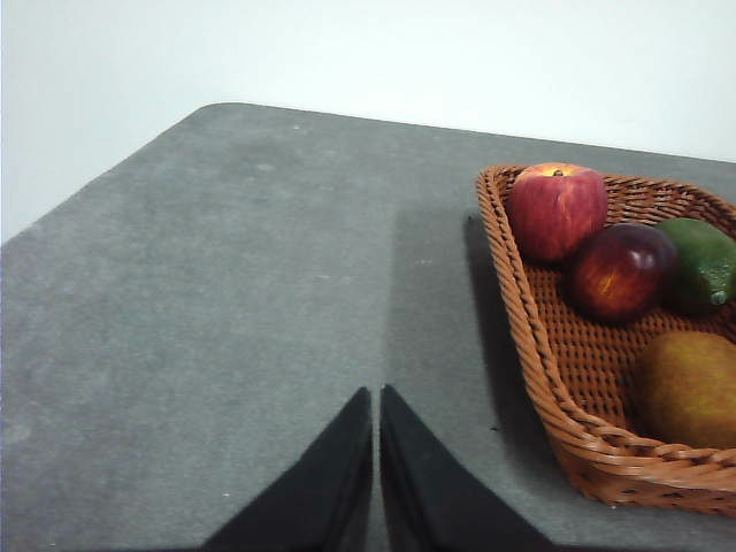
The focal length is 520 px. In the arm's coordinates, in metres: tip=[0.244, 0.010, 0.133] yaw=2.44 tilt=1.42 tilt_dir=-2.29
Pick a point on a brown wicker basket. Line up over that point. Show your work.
Brown wicker basket: at (541, 381)
Going straight down, the gripper lands: below the picture
Offset right in the picture ≈ 0.070 m
Offset up in the picture ≈ 0.071 m
Picture right, in the arm's axes = (cos(yaw), sin(yaw)) = (cos(2.44), sin(2.44)) = (-0.764, 0.645)
Picture up, in the arm's axes = (-sin(yaw), cos(yaw)) = (-0.645, -0.764)
Move = offset right · picture right + offset up · picture up = 0.070 · (-0.764, 0.645) + 0.071 · (-0.645, -0.764) = (-0.099, -0.009) m
Goal = tip + move = (0.244, 0.010) + (-0.099, -0.009) = (0.145, 0.001) m
Length of the move = √((-0.099)² + (-0.009)²) = 0.099 m
Lined up to begin with (within 0.02 m)? 0.099 ≥ 0.02, so no
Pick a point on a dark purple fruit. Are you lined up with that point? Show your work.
Dark purple fruit: at (621, 270)
Going straight down, the gripper lands: below the picture
Offset right in the picture ≈ 0.150 m
Offset up in the picture ≈ 0.180 m
Picture right, in the arm's axes = (cos(yaw), sin(yaw)) = (cos(2.44), sin(2.44)) = (-0.764, 0.645)
Picture up, in the arm's axes = (-sin(yaw), cos(yaw)) = (-0.645, -0.764)
Move = offset right · picture right + offset up · picture up = 0.150 · (-0.764, 0.645) + 0.180 · (-0.645, -0.764) = (-0.231, -0.041) m
Goal = tip + move = (0.244, 0.010) + (-0.231, -0.041) = (0.013, -0.031) m
Length of the move = √((-0.231)² + (-0.041)²) = 0.235 m
Lined up (within 0.02 m)? 0.235 ≥ 0.02, so no
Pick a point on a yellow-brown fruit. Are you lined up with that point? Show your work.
Yellow-brown fruit: at (690, 390)
Going straight down, the gripper lands: below the picture
Offset right in the picture ≈ 0.150 m
Offset up in the picture ≈ 0.091 m
Picture right, in the arm's axes = (cos(yaw), sin(yaw)) = (cos(2.44), sin(2.44)) = (-0.764, 0.645)
Picture up, in the arm's axes = (-sin(yaw), cos(yaw)) = (-0.645, -0.764)
Move = offset right · picture right + offset up · picture up = 0.150 · (-0.764, 0.645) + 0.091 · (-0.645, -0.764) = (-0.173, 0.027) m
Goal = tip + move = (0.244, 0.010) + (-0.173, 0.027) = (0.071, 0.037) m
Length of the move = √((-0.173)² + 0.027²) = 0.175 m
Lined up (within 0.02 m)? 0.175 ≥ 0.02, so no
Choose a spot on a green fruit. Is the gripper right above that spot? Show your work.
Green fruit: at (702, 262)
Going straight down, the gripper lands: below the picture
Offset right in the picture ≈ 0.210 m
Offset up in the picture ≈ 0.199 m
Picture right, in the arm's axes = (cos(yaw), sin(yaw)) = (cos(2.44), sin(2.44)) = (-0.764, 0.645)
Picture up, in the arm's axes = (-sin(yaw), cos(yaw)) = (-0.645, -0.764)
Move = offset right · picture right + offset up · picture up = 0.210 · (-0.764, 0.645) + 0.199 · (-0.645, -0.764) = (-0.289, -0.017) m
Goal = tip + move = (0.244, 0.010) + (-0.289, -0.017) = (-0.045, -0.007) m
Length of the move = √((-0.289)² + (-0.017)²) = 0.289 m
Lined up (within 0.02 m)? 0.289 ≥ 0.02, so no
